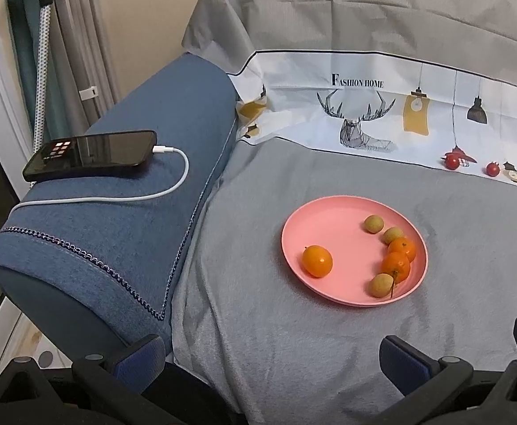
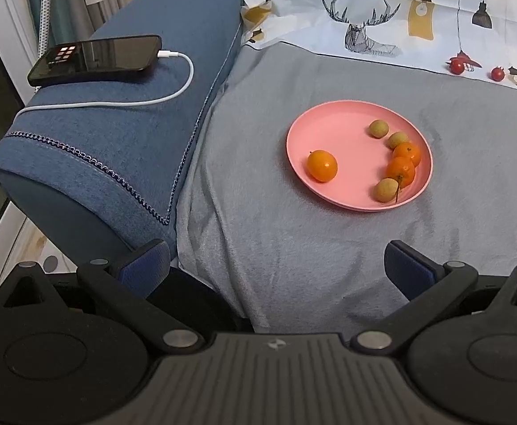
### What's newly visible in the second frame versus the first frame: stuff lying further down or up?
down

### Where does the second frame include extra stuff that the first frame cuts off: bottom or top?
bottom

